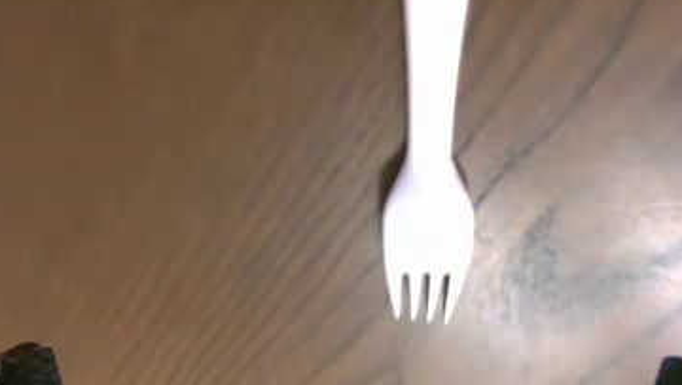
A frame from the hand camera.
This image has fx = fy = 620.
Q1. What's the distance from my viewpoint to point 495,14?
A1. 160 millimetres

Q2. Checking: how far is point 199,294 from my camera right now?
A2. 205 millimetres

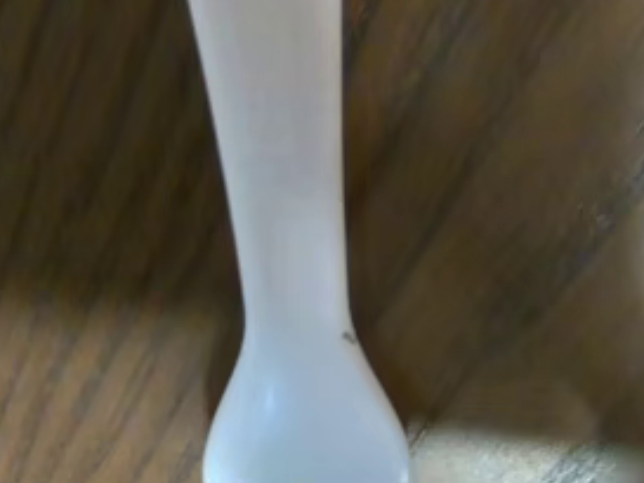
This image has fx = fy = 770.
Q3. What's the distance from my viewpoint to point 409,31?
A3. 82 millimetres

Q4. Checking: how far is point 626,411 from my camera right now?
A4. 95 millimetres

